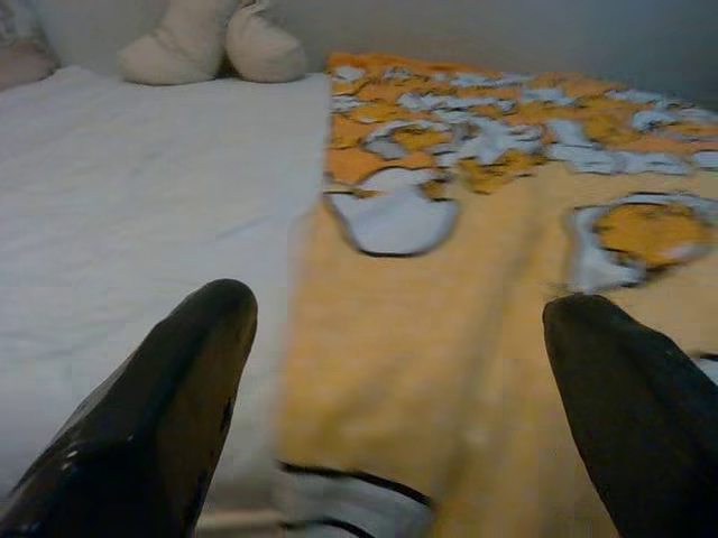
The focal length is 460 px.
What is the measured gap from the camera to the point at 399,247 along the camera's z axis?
414 mm

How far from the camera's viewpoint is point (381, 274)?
38.5 cm

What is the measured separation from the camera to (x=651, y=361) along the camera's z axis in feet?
0.23

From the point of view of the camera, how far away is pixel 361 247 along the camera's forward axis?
41.3cm

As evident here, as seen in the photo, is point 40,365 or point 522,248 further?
point 522,248

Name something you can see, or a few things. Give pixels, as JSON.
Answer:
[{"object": "cream stuffed toy", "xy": [212, 42]}]

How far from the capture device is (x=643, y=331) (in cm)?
7.9

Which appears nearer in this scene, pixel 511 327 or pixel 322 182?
pixel 511 327

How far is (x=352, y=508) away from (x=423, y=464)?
5.6cm

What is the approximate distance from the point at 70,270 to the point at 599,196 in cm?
57.6

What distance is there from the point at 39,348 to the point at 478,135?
2.155 ft

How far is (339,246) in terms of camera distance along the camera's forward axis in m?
0.41

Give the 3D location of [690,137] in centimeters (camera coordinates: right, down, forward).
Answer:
(57.4, -23.4, 80.3)

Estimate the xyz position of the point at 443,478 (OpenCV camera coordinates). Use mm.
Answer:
(54, 141, 311)

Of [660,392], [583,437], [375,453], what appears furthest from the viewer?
[375,453]

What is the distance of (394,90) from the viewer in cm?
108.1

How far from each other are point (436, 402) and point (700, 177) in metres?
0.54

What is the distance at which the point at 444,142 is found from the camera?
0.71 metres
